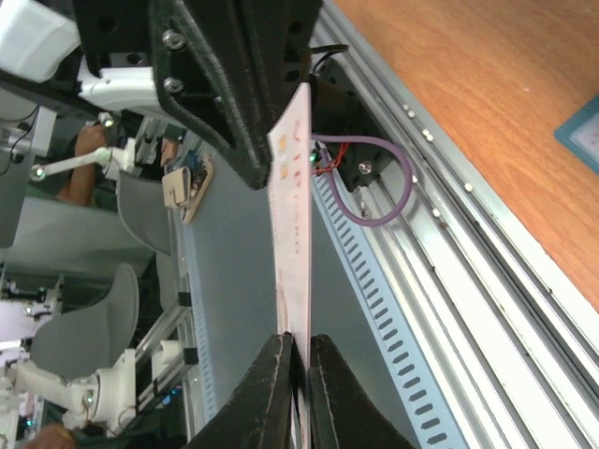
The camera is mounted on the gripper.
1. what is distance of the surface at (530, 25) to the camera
about 0.289 meters
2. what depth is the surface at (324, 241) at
about 0.438 meters
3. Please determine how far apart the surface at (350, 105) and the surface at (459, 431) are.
about 0.331 meters
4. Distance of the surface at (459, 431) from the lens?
about 0.276 meters
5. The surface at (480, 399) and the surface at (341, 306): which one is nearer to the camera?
the surface at (480, 399)
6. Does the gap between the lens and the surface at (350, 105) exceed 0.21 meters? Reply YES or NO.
YES
